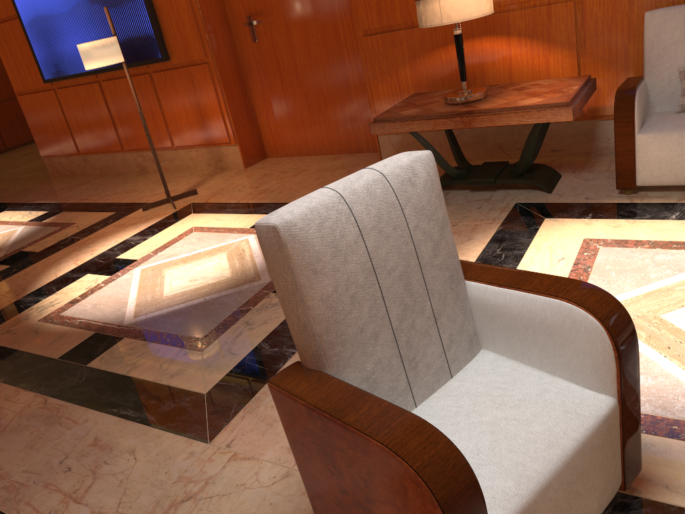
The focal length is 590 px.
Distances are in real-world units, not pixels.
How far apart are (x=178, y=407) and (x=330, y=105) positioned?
359 cm

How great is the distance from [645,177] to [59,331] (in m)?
3.37

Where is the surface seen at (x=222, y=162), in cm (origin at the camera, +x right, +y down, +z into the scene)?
(-121, -71, 596)

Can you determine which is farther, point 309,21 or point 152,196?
point 152,196

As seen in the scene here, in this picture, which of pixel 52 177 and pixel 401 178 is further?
pixel 52 177

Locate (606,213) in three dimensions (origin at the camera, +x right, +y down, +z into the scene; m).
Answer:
(1.44, -0.11, 3.24)

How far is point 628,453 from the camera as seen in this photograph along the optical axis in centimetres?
154

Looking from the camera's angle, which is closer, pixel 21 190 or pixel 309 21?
pixel 309 21

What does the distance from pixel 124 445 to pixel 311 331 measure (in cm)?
127

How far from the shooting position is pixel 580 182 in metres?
3.73

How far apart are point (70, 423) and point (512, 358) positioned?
1.84 meters

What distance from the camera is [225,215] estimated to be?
461 centimetres

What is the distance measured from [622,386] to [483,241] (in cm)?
182

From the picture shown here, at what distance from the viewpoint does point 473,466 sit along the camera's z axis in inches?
51.9

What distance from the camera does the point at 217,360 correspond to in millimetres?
2675

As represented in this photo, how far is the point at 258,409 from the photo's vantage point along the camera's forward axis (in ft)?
7.49

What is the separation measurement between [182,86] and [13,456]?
4.09 meters

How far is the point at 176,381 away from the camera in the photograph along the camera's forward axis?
102 inches

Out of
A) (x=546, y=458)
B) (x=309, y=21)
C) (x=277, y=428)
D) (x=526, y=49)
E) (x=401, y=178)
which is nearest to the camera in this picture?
(x=546, y=458)

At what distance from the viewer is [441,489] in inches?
42.0

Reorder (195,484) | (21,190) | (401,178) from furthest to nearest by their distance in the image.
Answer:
1. (21,190)
2. (195,484)
3. (401,178)

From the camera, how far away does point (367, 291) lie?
4.71 feet

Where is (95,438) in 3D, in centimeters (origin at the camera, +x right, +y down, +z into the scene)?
(-97, 81, 233)
